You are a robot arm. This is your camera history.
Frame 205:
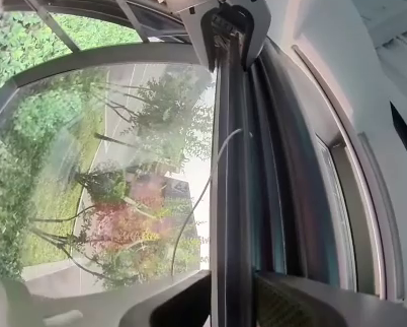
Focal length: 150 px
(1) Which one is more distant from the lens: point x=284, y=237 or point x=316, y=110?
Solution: point x=316, y=110
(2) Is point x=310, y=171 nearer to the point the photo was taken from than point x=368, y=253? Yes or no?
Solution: yes
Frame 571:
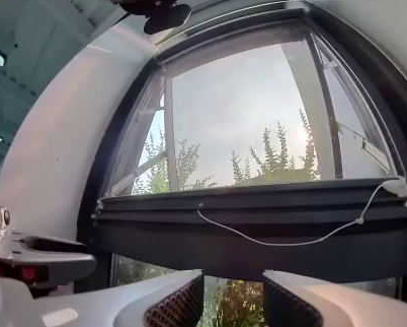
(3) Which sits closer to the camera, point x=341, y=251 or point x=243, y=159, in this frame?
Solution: point x=341, y=251
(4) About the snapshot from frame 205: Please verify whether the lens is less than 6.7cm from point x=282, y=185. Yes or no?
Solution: no
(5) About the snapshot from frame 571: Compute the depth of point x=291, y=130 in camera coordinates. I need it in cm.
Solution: ~51.7cm
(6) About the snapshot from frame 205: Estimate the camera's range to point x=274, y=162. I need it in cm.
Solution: ~13.4cm
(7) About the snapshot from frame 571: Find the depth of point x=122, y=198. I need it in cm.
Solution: ~35.2cm
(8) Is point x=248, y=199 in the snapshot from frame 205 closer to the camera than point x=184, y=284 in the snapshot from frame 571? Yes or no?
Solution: no
